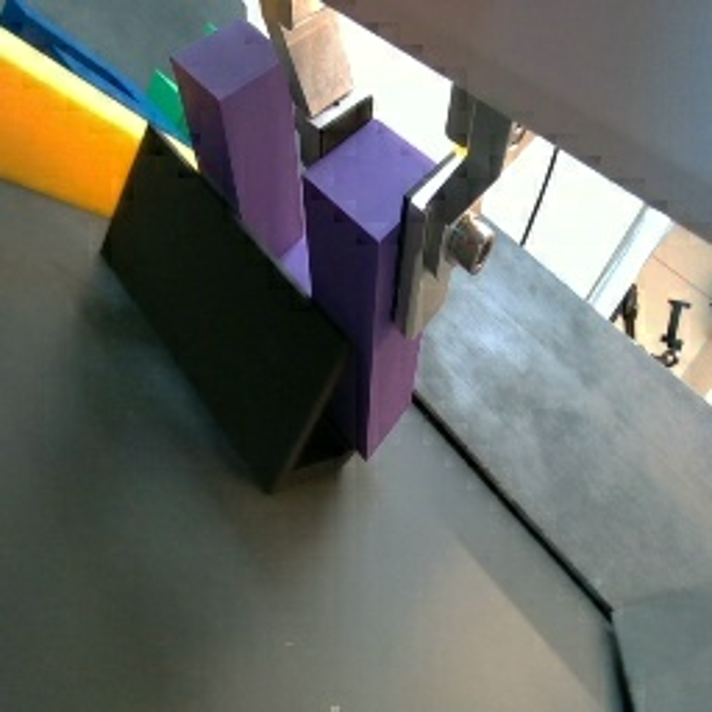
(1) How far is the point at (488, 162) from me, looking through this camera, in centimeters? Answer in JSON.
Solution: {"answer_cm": 9.9}
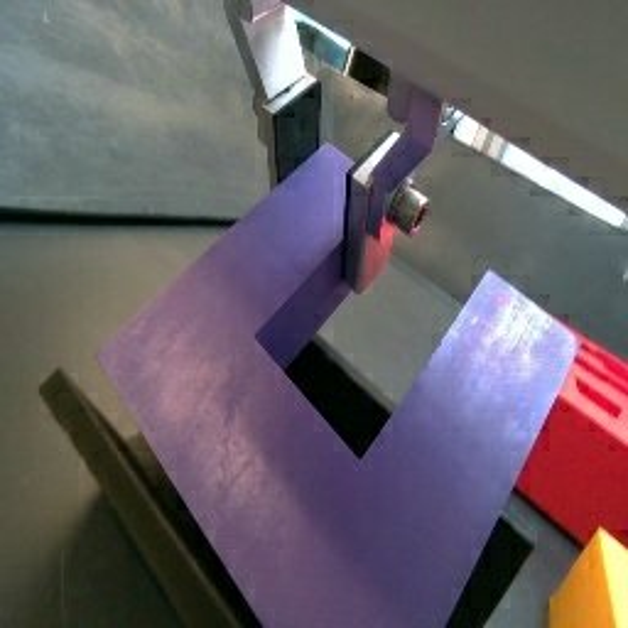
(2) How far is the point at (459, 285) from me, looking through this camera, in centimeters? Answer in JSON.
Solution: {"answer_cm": 51.5}
